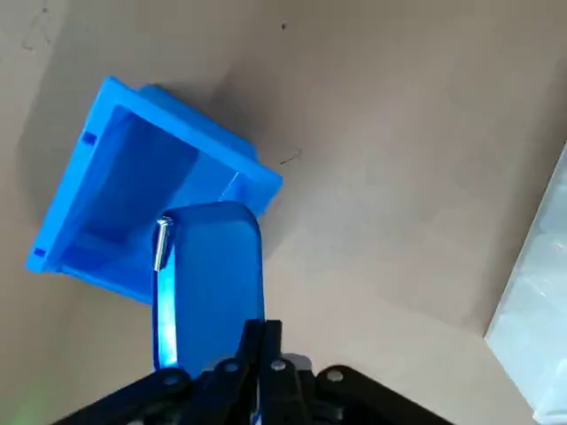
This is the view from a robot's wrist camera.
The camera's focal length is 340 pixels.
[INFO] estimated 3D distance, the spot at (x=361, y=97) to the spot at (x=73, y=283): 0.311 m
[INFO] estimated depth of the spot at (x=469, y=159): 0.307 m
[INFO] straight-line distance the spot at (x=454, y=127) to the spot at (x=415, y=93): 0.049 m
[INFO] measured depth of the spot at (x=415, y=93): 0.272 m
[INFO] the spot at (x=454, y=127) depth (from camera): 0.290 m
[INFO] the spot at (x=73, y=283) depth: 0.324 m
